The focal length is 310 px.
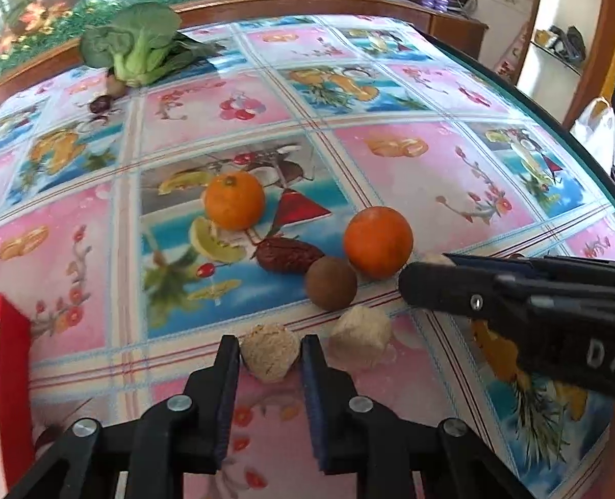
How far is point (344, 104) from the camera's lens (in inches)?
9.98

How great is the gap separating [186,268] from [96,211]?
85 mm

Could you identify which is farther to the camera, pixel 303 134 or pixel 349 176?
pixel 303 134

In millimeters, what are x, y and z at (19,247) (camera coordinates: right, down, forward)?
(-195, -5, 147)

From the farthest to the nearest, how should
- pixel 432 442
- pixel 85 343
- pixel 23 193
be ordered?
pixel 23 193, pixel 85 343, pixel 432 442

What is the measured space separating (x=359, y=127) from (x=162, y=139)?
0.15 metres

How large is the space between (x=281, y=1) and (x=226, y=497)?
1313mm

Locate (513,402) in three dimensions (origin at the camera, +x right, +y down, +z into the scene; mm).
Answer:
(102, 70, 113)

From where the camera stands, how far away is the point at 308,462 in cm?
9.9

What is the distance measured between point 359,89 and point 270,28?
0.23 metres

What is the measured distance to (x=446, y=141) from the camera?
0.23m

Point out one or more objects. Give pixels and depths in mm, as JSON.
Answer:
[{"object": "brown round fruit", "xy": [330, 283], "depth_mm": 127}, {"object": "tabletop", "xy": [399, 176], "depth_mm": 198}, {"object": "wrinkled red date", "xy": [289, 256], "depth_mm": 141}]

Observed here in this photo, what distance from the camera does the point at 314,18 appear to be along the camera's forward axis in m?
0.42

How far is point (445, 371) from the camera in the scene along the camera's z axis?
123 mm

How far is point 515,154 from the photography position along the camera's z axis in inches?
9.50

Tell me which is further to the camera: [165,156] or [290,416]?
[165,156]

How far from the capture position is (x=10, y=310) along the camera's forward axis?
100mm

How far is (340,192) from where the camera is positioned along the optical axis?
0.18 metres
